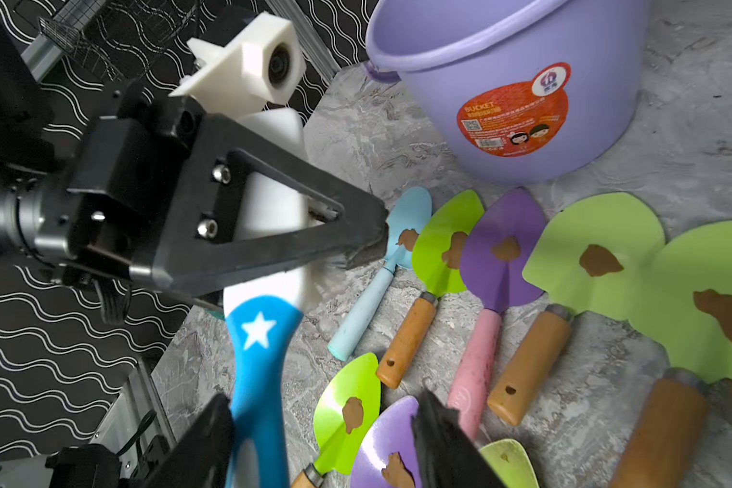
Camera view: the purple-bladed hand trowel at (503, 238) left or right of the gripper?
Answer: Right.
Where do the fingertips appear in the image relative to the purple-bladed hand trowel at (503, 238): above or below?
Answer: Below.
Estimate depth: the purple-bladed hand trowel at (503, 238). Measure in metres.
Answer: 0.299 m.
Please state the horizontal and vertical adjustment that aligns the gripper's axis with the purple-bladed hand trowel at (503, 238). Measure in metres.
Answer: Right: 0.160 m, down: 0.053 m.
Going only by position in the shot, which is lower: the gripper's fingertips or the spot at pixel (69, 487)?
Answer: The spot at pixel (69, 487).
